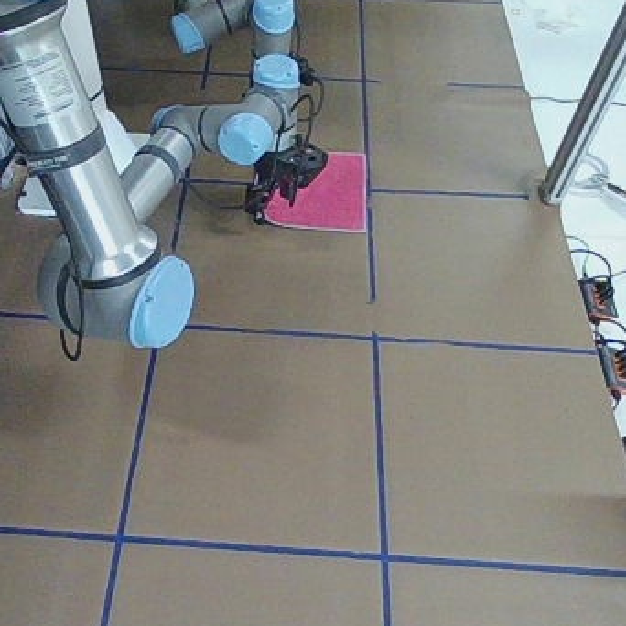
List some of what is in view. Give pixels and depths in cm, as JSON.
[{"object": "aluminium frame post", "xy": [586, 121], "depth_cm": 126.2}, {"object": "grabber reach tool", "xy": [590, 172], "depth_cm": 162.8}, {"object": "orange connector box one", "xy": [599, 295], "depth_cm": 137.3}, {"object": "orange connector box two", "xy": [615, 356], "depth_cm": 129.2}]
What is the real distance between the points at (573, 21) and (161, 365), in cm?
175.7
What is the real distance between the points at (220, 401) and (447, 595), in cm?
46.7
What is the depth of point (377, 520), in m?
1.04
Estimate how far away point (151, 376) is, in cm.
118.8
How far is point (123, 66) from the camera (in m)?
1.72
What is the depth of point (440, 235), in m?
1.39
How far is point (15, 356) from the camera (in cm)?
121.4
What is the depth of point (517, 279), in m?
1.32
